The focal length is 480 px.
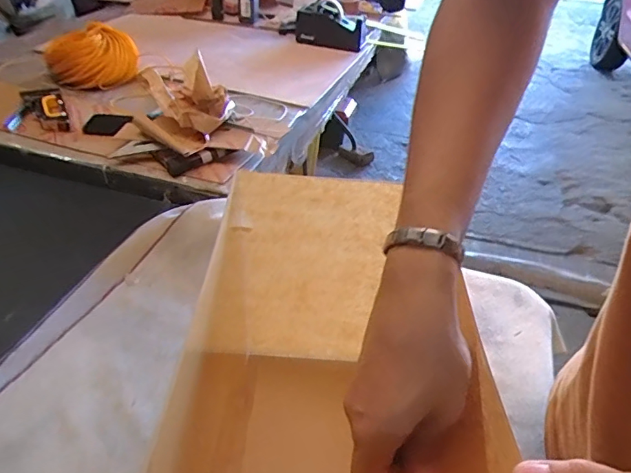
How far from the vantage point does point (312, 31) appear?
4.770 feet

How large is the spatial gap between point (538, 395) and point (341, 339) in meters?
0.23

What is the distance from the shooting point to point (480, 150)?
289mm

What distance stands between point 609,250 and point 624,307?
200.5 cm

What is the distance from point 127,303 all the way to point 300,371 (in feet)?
0.80

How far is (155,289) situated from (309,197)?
31.4 centimetres

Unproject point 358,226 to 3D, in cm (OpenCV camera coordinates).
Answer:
(4.1, -1.0, 45.9)

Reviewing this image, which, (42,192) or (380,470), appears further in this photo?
(42,192)

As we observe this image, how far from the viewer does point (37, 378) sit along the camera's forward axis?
54.0 centimetres

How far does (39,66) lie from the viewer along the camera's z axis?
1.27m

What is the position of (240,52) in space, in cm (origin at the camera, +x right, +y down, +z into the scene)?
(-21.0, -51.6, 135.2)

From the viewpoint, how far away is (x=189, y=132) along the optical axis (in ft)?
2.85

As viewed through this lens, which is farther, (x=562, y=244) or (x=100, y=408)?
(x=562, y=244)

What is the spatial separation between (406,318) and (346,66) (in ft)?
3.94

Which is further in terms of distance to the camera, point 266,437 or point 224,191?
point 224,191

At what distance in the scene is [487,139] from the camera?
291mm

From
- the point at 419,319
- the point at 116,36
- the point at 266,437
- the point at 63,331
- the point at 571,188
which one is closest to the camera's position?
the point at 419,319

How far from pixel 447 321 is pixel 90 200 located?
2.531 ft

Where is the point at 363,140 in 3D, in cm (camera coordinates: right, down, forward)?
(25.7, -51.9, 261.3)

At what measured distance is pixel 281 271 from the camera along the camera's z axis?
1.632ft

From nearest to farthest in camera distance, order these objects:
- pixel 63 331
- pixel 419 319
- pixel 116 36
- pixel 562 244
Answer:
pixel 419 319 → pixel 63 331 → pixel 116 36 → pixel 562 244

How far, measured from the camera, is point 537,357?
0.59m

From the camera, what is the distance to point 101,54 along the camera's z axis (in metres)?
1.14
